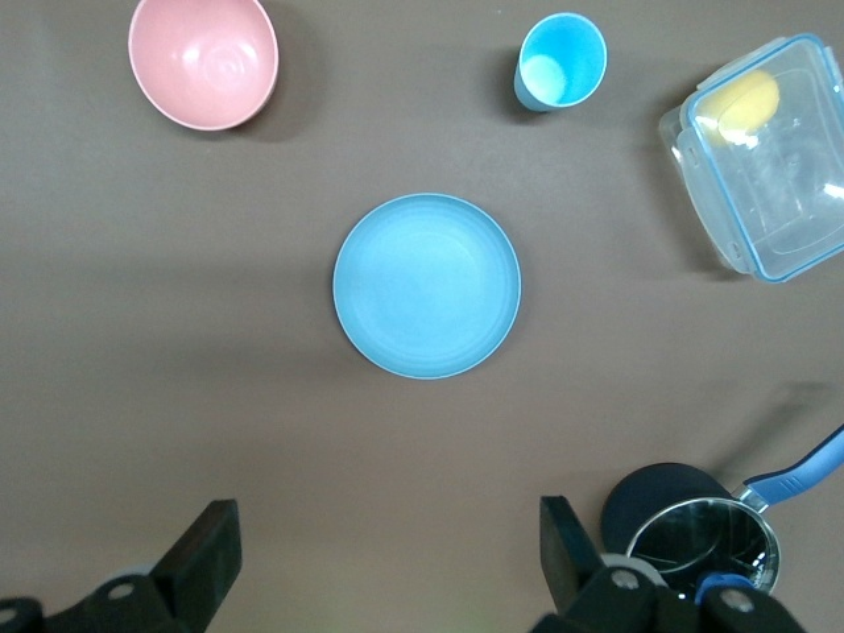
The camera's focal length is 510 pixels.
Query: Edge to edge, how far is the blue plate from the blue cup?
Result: About 106 millimetres.
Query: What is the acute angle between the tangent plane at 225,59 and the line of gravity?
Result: About 85°.
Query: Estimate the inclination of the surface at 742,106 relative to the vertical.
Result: About 75°.
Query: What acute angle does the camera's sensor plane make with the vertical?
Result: About 78°.
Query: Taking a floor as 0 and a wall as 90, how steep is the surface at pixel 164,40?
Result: About 42°.
